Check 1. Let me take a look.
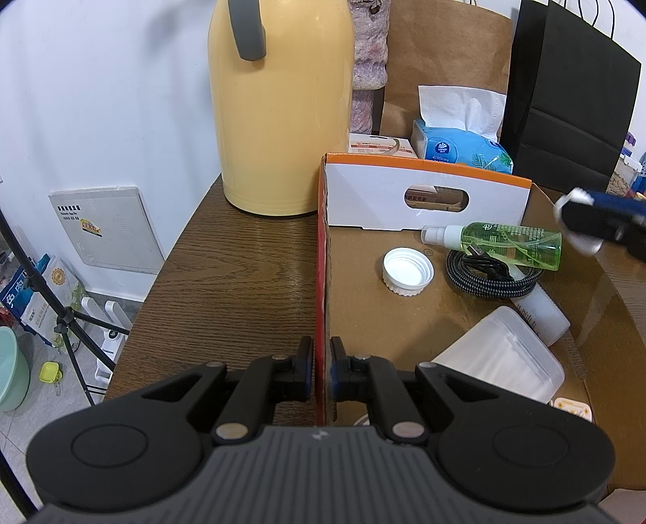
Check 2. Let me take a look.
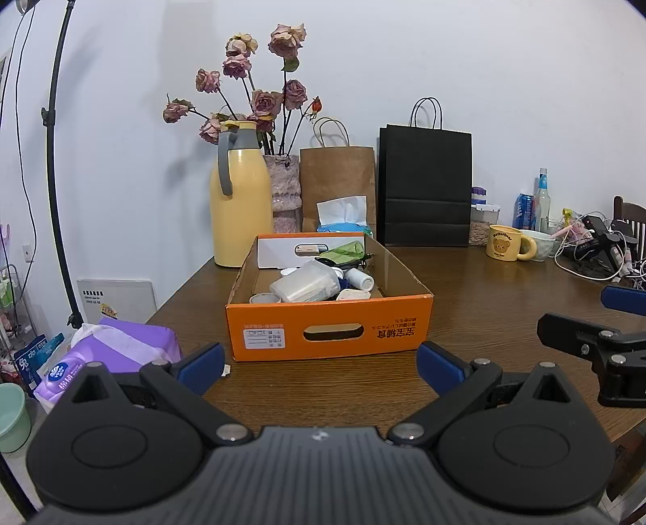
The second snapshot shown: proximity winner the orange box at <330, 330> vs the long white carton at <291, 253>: the orange box
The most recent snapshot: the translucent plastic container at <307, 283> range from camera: 16.6 inches
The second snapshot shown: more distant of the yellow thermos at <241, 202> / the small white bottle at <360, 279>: the yellow thermos
